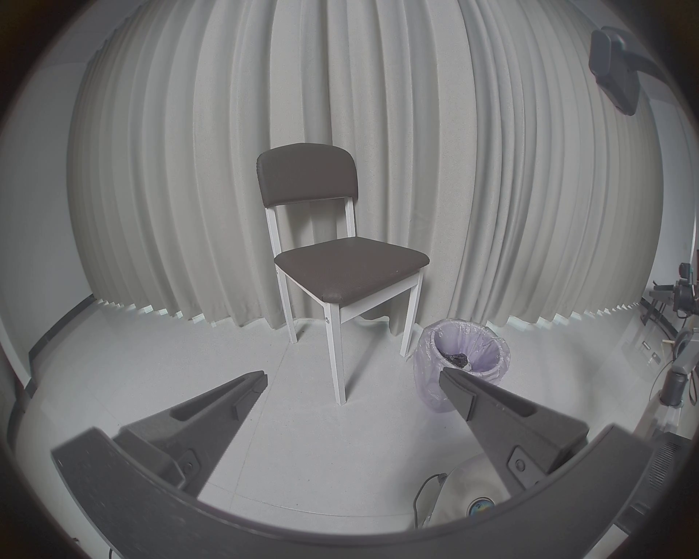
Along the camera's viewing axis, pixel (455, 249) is 67.0 cm out.
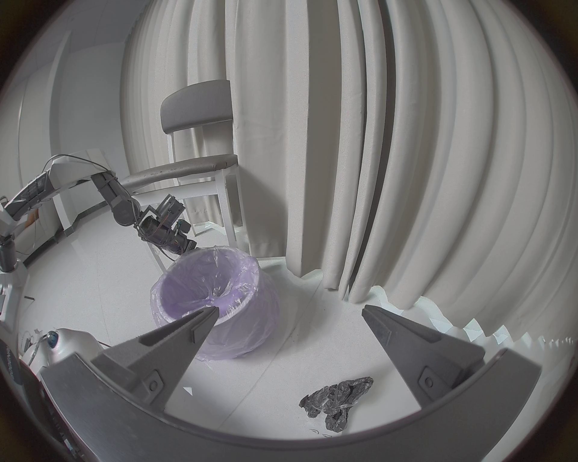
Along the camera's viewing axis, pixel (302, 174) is 39.0 cm out.
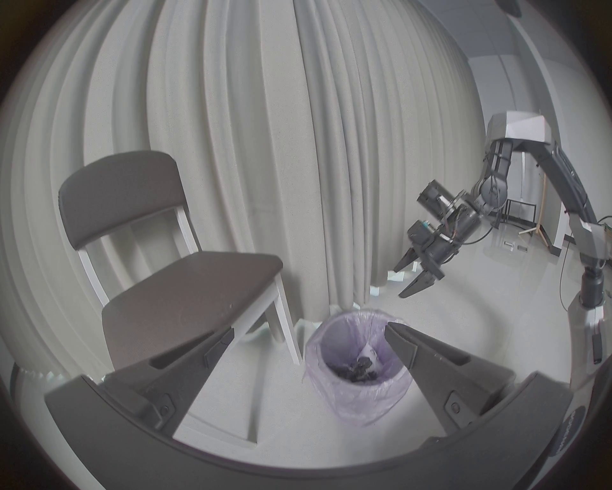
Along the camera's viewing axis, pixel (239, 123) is 35.6 cm out.
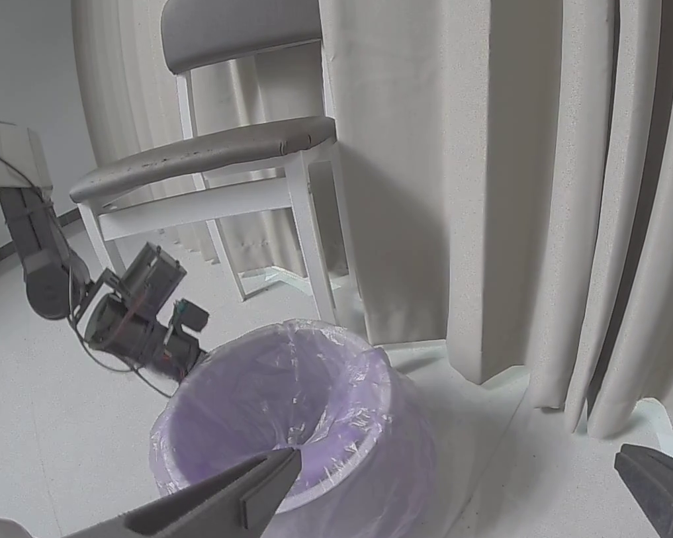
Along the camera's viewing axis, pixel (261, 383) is 40.9 cm out.
